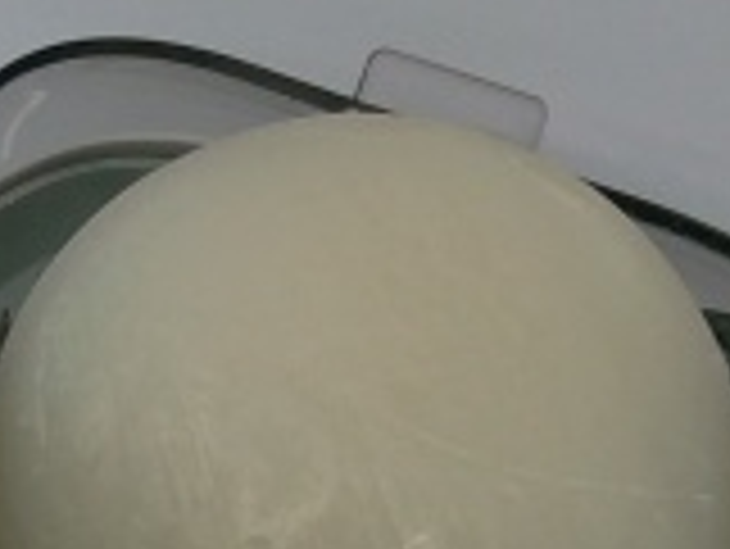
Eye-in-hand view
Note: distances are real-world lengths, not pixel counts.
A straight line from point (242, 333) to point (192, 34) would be 13cm long.
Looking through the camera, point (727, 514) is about 8cm away.
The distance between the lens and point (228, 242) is 8cm.
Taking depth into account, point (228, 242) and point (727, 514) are 4cm apart.
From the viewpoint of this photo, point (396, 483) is 7cm away.
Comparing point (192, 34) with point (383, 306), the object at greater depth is point (192, 34).
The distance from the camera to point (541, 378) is 8cm.
